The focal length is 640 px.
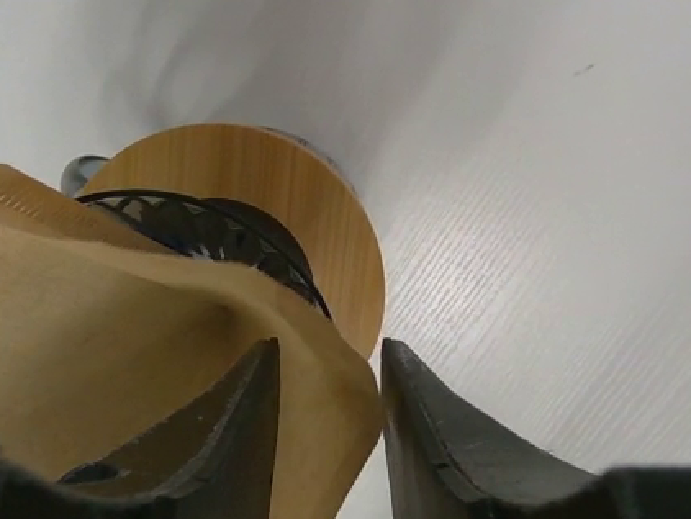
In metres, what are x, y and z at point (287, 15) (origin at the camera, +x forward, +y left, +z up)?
(0.308, 0.028, 0.116)

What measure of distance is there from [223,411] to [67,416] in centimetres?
8.1

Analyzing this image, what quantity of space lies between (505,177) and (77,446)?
0.782 ft

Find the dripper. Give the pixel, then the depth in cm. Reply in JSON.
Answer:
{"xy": [203, 221], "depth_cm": 14.7}

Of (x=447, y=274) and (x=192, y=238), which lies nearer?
(x=192, y=238)

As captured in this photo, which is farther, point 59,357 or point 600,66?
point 600,66

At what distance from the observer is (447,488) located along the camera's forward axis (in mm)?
66

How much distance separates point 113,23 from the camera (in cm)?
31.0

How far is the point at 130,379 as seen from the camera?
16.2 cm

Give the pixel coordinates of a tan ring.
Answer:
(326, 210)

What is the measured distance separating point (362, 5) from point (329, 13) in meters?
0.016

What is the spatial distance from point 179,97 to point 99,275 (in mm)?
194

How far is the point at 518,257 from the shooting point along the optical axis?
1.094 ft

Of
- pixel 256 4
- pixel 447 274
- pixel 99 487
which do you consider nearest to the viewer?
pixel 99 487

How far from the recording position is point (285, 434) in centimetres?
14.6

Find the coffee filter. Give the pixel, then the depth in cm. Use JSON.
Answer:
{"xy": [48, 326], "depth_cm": 14.5}

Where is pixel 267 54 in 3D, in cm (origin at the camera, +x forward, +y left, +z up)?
(31.2, 3.8, 9.9)

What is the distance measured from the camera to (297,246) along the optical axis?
8.86 inches

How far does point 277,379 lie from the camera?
0.453 ft

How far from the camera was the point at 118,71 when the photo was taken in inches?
12.39
